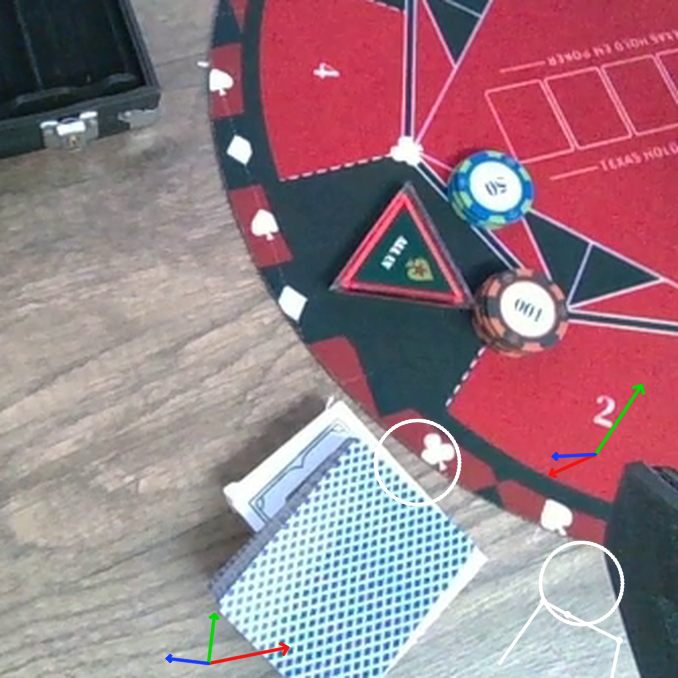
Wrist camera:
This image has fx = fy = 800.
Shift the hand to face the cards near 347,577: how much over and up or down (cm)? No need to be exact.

4 centimeters right, then 18 centimeters down

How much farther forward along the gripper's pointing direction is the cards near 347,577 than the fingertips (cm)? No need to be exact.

15 centimeters

